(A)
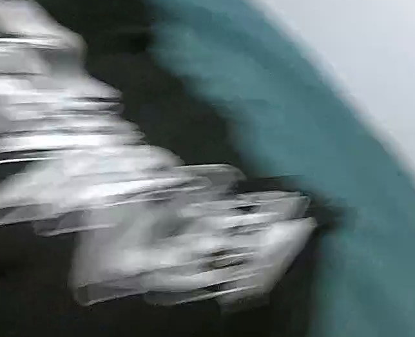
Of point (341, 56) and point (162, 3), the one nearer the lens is point (162, 3).
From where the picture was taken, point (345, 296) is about 39.3 centimeters away.
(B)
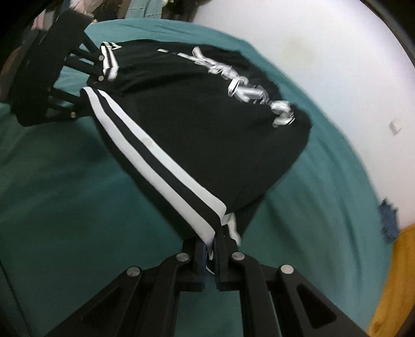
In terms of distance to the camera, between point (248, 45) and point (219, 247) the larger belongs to point (248, 45).
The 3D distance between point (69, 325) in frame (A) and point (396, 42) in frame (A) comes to 91.5 centimeters.
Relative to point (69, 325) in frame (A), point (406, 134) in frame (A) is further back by 69.5 centimeters.
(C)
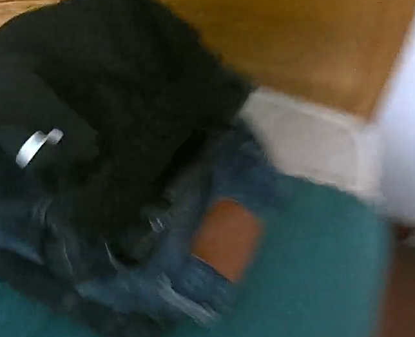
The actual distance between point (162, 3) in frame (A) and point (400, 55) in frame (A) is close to 58.7 centimeters.
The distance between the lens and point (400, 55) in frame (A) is 83.8 centimeters.
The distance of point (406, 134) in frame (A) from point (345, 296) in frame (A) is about 63.8 centimeters.
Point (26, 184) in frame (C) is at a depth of 26.0 centimeters.
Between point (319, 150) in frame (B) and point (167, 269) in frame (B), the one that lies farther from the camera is point (319, 150) in frame (B).
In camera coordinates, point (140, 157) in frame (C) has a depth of 30.1 centimeters.
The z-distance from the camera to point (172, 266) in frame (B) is 6.8 centimeters.
